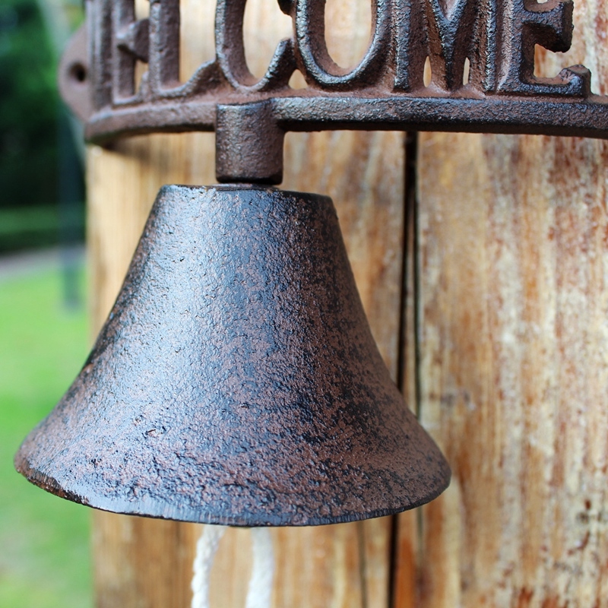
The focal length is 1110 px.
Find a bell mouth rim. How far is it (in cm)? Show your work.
Location: (215, 517)
Edge pixels: (14, 465), (434, 498)
Size in pixels = sqrt((434 - 14)^2 + (498 - 465)^2) = 421 px
Actual size: about 9.8 cm
Distance = focal length * actual size / size in pixels = 1110 * 9.8 / 421 = 25.8 cm
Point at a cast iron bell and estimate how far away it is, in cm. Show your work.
Location: (237, 377)
Edge pixels: (85, 368), (398, 392)
Size in pixels = sqrt((398 - 85)^2 + (392 - 368)^2) = 314 px
Actual size: about 7.8 cm
Distance = focal length * actual size / size in pixels = 1110 * 7.8 / 314 = 27.6 cm
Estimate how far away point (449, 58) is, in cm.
28.1
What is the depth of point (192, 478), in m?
0.261
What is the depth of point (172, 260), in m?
0.289
